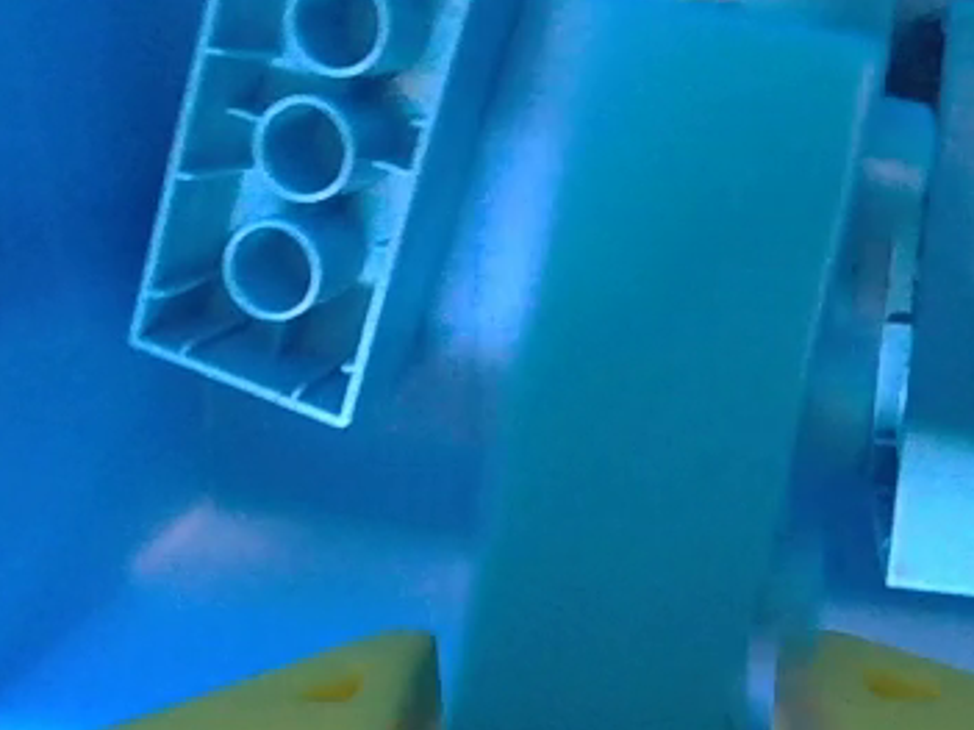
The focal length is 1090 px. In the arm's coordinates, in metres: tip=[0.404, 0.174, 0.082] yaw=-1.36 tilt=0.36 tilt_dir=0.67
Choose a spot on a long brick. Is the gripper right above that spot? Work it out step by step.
Long brick: pixel (659, 326)
Where the gripper would land: (605, 683)
Error right in the picture ≈ 0.005 m
Error up in the picture ≈ 0.033 m
Picture right, in the arm's axes = (cos(yaw), sin(yaw)) = (cos(-1.36), sin(-1.36)) = (0.209, -0.978)
Picture up, in the arm's axes = (-sin(yaw), cos(yaw)) = (0.978, 0.209)
Move = error right × picture right + error up × picture up = 0.005 × (0.209, -0.978) + 0.033 × (0.978, 0.209) = (0.033, 0.002) m
Target = tip + move = (0.404, 0.174) + (0.033, 0.002) = (0.437, 0.176) m
Length of the move = √(0.033² + 0.002²) = 0.033 m
Lined up (within 0.02 m)? 0.033 ≥ 0.02, so no
